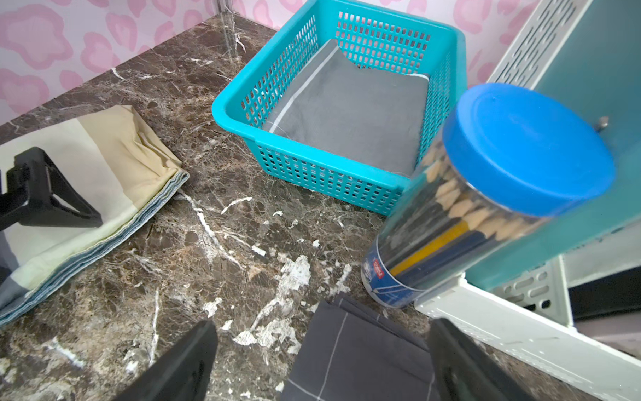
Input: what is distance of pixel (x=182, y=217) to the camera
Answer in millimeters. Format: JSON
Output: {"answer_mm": 295}
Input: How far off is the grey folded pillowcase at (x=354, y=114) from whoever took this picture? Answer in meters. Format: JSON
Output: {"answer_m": 0.37}
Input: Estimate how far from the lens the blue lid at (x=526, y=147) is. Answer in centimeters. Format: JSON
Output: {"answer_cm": 10}
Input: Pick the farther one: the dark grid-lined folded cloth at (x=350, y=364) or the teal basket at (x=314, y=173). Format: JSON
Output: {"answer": "teal basket"}
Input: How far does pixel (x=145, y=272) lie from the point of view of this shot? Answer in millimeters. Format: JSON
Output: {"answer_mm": 257}
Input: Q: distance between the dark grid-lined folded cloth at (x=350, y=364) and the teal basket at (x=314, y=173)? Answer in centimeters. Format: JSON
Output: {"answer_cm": 18}
